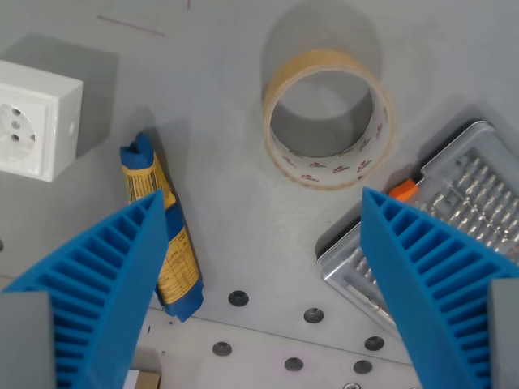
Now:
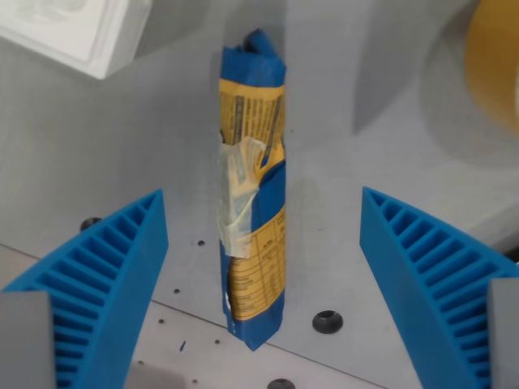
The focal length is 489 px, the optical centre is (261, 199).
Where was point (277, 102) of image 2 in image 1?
[151, 175]
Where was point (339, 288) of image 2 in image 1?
[239, 275]
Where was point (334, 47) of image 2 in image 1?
[188, 133]
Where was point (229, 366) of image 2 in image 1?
[183, 338]
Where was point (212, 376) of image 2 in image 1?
[174, 347]
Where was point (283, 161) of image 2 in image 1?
[175, 203]
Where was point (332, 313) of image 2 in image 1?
[241, 293]
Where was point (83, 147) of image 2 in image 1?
[58, 213]
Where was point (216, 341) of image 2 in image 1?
[170, 322]
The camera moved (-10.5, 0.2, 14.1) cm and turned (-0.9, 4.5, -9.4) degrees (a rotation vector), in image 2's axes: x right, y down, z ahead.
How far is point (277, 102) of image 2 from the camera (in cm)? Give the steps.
Match in image 1: (151, 175)
Lens distortion: small
Without the rotation = (151, 175) rotated by (0.9, -4.5, 9.4) degrees = (116, 146)
Shift in x = 116 - 277 = -161 px
Pixels from centre = 116 - 261 = -145 px
Depth = (focal length × move right - pixels from centre × move ahead) / shift = (489 × (-10.5) - (-145) × 14.1) / (-161) = (-5134.5 - (-2044.5)) / (-161) = -3090 / (-161) = 19.2 cm
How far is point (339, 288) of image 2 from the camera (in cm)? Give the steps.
Match in image 1: (239, 275)
Lens distortion: small
Without the rotation = (239, 275) rotated by (0.9, -4.5, 9.4) degrees = (189, 260)
Shift in x = 189 - 339 = -150 px
Pixels from centre = 189 - 261 = -72 px
Depth = (focal length × move right - pixels from centre × move ahead) / shift = (489 × (-10.5) - (-72) × 14.1) / (-150) = (-5134.5 - (-1015.2)) / (-150) = -4119.3 / (-150) = 27.5 cm
